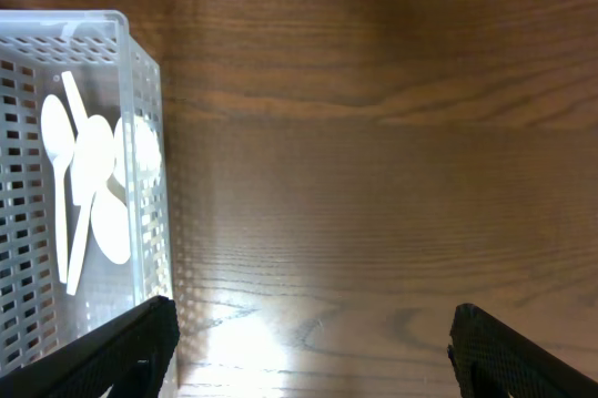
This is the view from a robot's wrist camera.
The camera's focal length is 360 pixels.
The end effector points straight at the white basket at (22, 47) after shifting 22.0 cm left and 6.2 cm up.
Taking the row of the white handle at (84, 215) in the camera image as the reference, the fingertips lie below it.
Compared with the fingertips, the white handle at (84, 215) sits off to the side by 20.5 cm left.
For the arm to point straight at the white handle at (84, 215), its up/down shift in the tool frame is 7.7 cm down.
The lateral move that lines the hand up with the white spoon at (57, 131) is 22.1 cm left.
